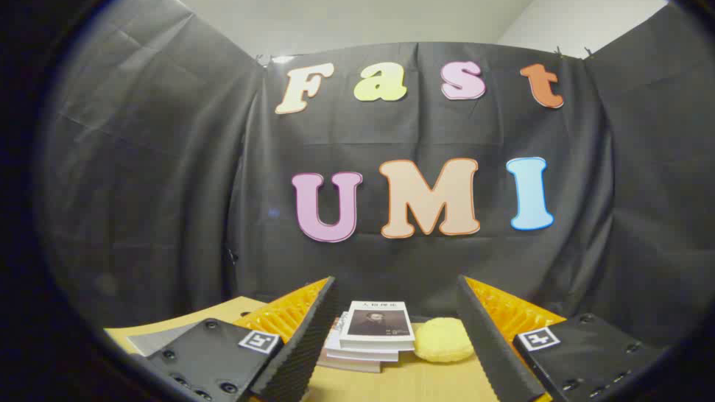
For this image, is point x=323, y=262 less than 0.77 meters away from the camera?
No
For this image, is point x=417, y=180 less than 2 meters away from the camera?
Yes
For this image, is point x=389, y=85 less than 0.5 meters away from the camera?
No
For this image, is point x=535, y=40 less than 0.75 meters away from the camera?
No
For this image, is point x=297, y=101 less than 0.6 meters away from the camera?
No
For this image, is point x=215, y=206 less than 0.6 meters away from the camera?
No
